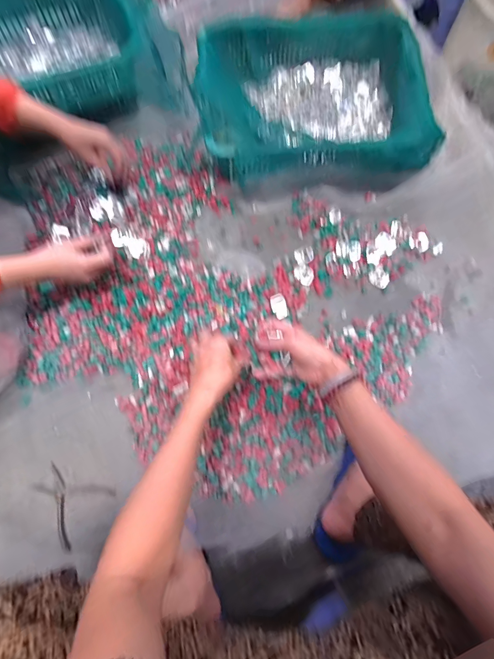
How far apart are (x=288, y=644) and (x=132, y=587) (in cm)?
22.1

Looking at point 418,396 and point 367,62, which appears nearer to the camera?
point 418,396

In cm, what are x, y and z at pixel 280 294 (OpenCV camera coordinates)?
(6.8, -7.1, 68.8)

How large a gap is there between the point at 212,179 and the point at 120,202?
0.214 metres

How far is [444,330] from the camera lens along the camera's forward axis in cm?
69.5

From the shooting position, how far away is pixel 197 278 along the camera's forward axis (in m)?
0.707

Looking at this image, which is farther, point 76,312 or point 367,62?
point 367,62

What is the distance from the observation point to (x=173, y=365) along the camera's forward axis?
0.647 m

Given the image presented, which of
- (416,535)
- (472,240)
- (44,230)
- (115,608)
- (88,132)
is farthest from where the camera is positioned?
(472,240)

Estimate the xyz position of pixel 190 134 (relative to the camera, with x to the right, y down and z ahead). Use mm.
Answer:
(-136, -468, 811)

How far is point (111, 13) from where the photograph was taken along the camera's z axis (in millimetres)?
797

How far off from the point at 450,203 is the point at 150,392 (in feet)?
2.492

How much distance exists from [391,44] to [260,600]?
1.120 meters

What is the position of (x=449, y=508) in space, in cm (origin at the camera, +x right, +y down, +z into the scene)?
(20.4, 18.0, 33.7)

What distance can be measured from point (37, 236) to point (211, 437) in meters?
0.537

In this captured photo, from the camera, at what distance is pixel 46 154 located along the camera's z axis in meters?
0.804

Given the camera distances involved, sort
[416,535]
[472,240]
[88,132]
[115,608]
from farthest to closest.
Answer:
[472,240] → [88,132] → [416,535] → [115,608]

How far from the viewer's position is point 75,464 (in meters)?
0.619

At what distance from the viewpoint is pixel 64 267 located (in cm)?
54.1

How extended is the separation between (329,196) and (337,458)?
0.568 meters

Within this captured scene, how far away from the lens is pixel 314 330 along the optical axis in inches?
27.05

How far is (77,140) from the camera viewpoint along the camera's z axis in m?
0.611

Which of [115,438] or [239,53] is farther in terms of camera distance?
[239,53]
